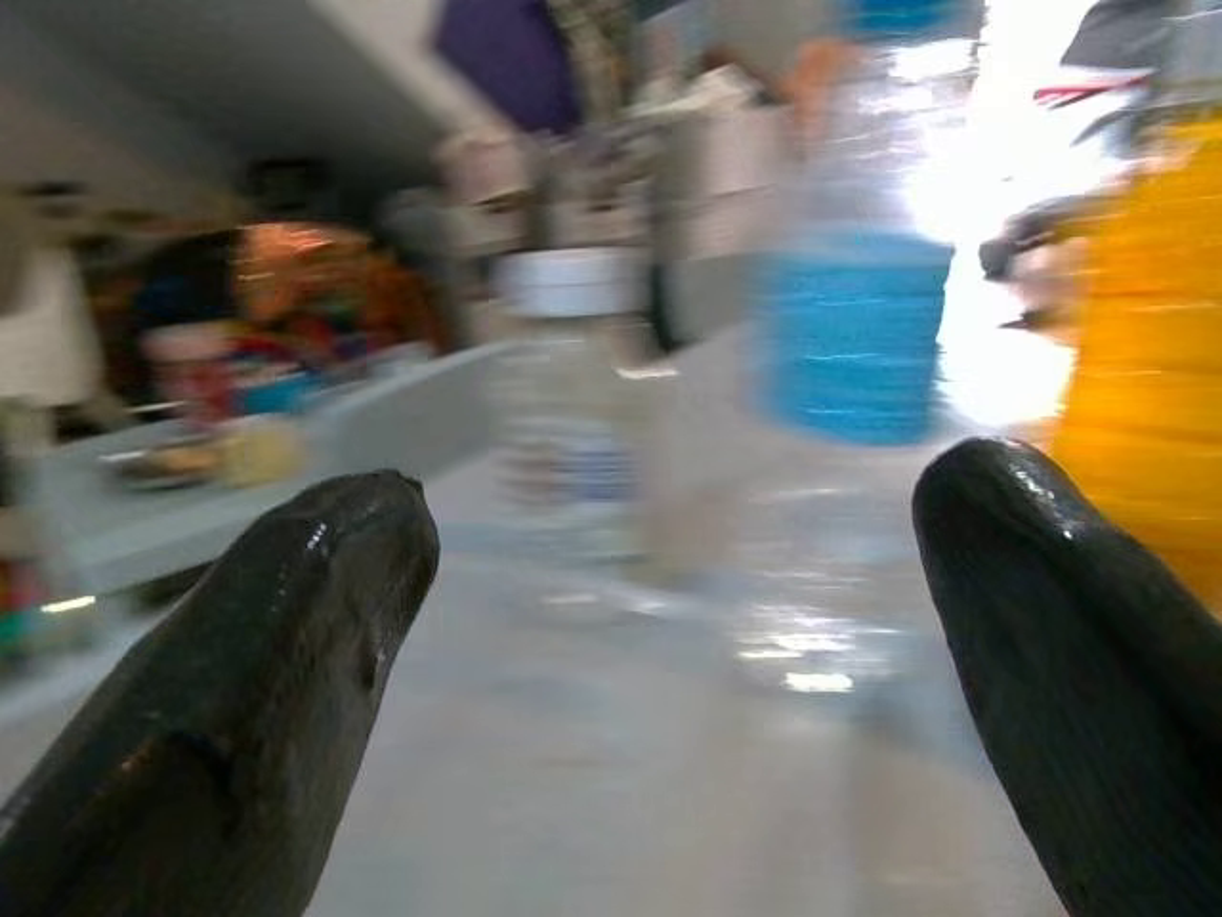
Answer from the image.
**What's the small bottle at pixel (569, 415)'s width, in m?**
0.053 metres

